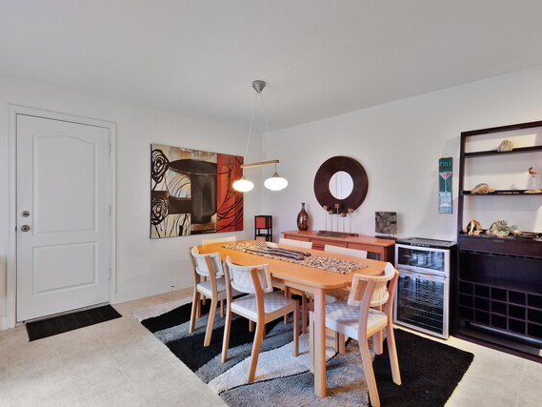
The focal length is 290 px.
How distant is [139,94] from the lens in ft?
10.7

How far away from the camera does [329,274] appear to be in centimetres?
206

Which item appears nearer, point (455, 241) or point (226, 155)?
point (455, 241)

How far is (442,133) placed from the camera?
10.4 feet

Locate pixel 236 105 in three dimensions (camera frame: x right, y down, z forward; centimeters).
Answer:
(-44, -123, 366)

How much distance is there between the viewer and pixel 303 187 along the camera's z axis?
4540 millimetres

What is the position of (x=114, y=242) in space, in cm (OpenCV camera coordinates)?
(-188, 47, 344)

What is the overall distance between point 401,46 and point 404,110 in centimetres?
130

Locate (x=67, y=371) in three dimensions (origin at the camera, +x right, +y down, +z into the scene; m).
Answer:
(-1.50, 1.23, 2.10)

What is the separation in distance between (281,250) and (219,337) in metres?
0.98

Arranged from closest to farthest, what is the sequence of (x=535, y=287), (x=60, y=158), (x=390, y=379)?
(x=390, y=379), (x=535, y=287), (x=60, y=158)

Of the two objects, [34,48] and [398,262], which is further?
[398,262]

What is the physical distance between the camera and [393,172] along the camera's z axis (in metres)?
3.55

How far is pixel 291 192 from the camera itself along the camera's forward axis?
4.70 m

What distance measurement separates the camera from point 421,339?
268cm

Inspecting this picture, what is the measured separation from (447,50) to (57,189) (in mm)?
3877

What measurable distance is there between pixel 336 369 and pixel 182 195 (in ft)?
9.30

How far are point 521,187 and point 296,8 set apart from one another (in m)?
2.50

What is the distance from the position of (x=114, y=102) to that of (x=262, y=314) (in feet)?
9.87

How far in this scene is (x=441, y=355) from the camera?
2.41 metres

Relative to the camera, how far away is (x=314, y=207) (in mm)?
4377

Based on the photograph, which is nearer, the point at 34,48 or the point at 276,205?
the point at 34,48

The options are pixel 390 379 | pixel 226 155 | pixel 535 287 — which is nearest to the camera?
pixel 390 379
